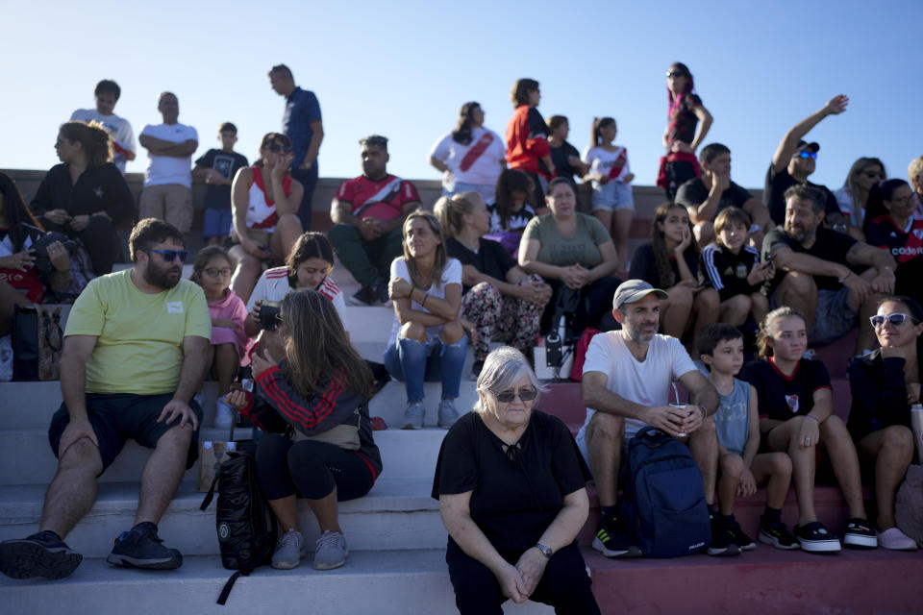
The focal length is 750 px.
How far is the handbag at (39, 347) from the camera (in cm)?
394.5
